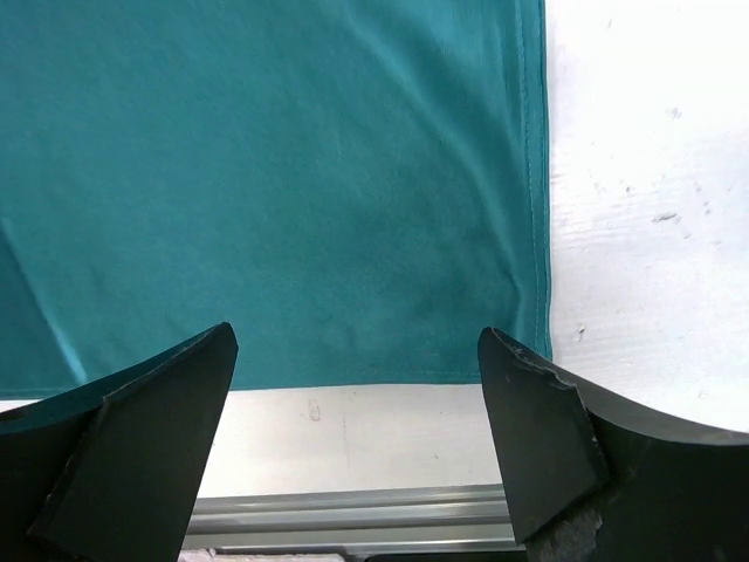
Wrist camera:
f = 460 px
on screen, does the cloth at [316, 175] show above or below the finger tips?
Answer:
above
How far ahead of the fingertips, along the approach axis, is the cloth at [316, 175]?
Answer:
approximately 3 inches
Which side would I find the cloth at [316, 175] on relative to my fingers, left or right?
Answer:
left
